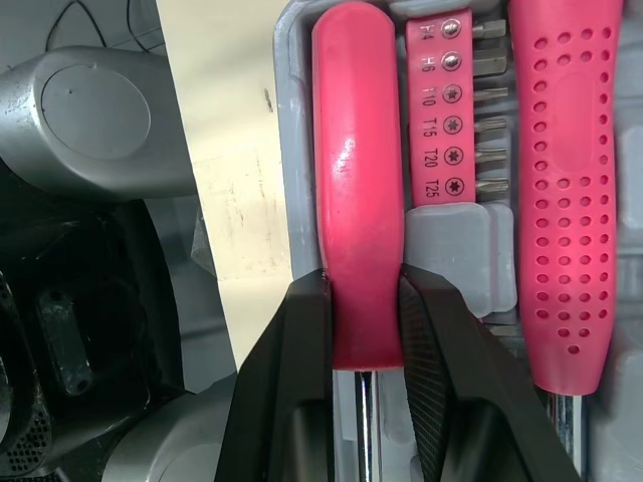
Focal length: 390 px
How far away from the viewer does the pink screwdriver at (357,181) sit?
It's 89 mm away.
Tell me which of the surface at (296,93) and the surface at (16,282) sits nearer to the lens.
The surface at (296,93) is the nearer one.
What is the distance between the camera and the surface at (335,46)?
Estimated at 89 mm.
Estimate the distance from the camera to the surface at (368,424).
It's roughly 109 mm from the lens.
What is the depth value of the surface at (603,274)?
The surface at (603,274) sits about 95 mm away.
